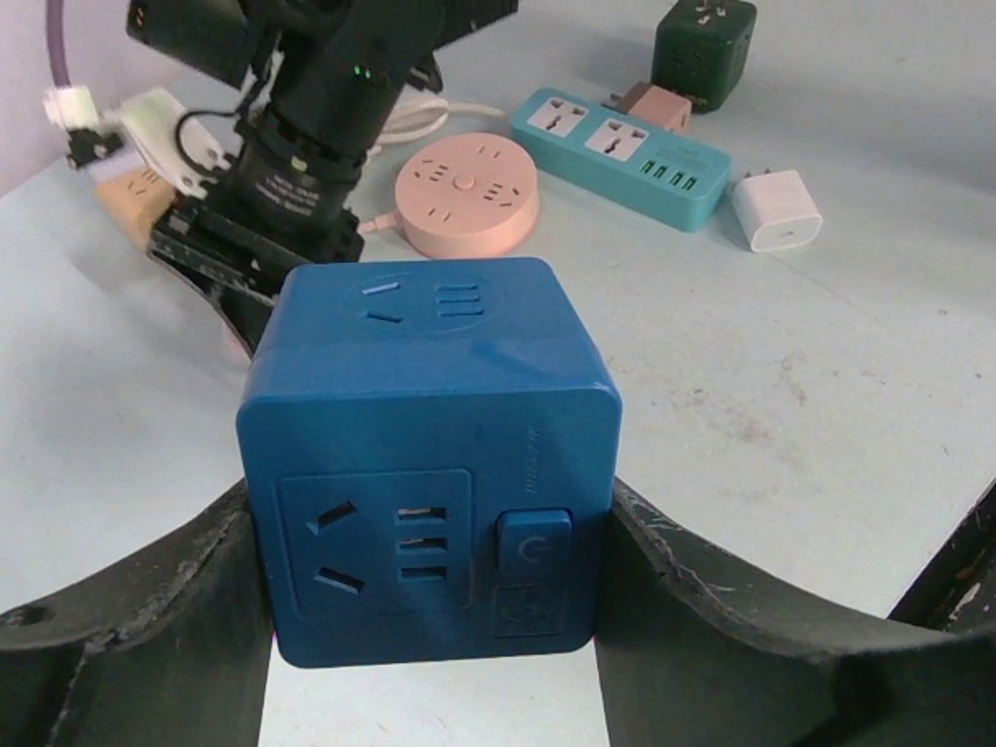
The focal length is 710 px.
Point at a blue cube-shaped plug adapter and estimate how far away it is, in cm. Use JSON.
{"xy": [429, 414], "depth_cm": 10.4}
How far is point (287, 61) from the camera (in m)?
0.31
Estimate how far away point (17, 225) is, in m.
0.59
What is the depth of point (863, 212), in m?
0.47
